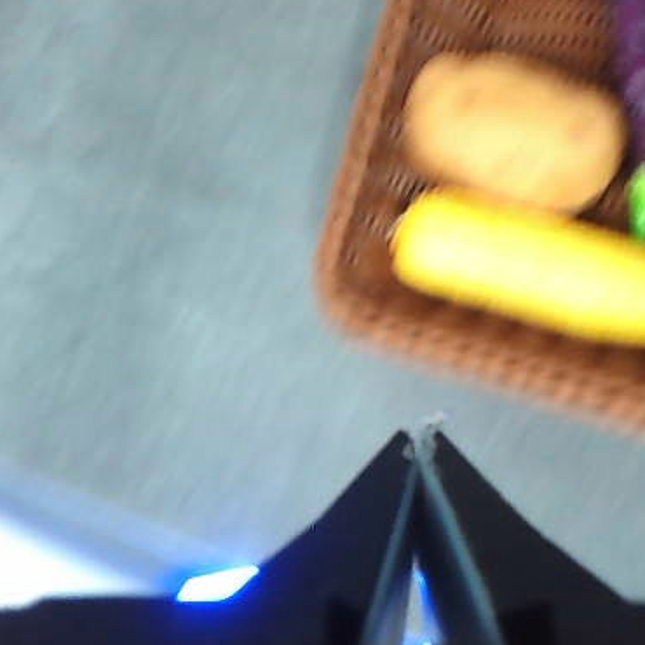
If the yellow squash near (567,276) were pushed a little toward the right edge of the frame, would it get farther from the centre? yes
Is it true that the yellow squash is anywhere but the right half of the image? no
